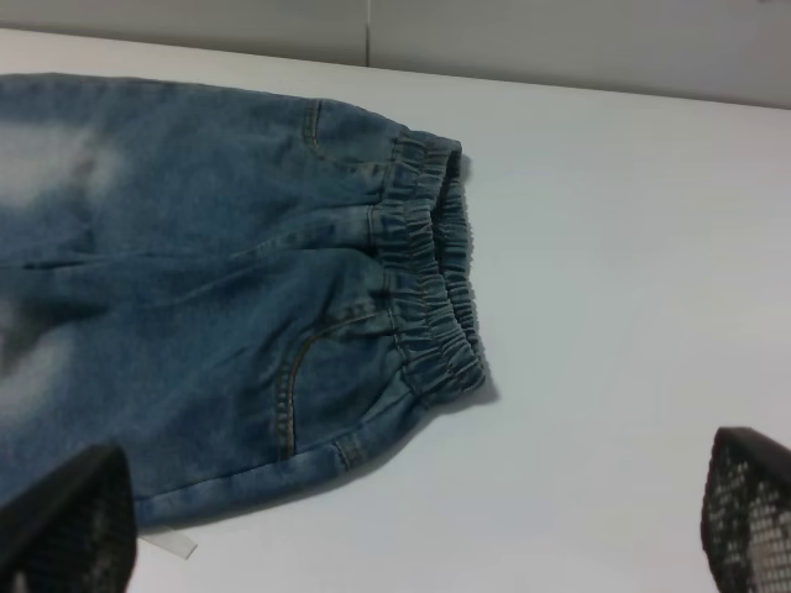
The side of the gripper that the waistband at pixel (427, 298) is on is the right.
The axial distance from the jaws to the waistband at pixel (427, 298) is 0.34m.
